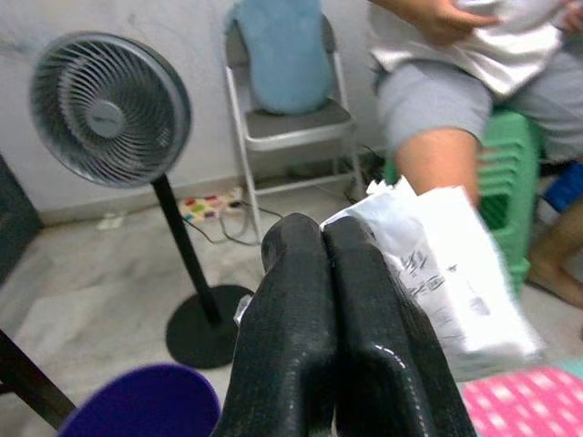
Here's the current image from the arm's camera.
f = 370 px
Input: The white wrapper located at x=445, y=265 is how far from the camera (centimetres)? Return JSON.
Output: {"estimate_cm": 9.0}
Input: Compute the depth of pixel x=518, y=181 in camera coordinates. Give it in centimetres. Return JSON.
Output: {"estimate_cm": 76.1}
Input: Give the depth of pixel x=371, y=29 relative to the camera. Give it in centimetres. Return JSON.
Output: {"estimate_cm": 79.2}
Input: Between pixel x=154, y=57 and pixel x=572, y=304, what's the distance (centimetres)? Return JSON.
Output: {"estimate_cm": 111.5}
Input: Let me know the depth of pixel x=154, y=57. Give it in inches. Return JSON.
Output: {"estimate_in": 23.2}
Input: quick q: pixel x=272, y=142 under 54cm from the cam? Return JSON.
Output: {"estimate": false}
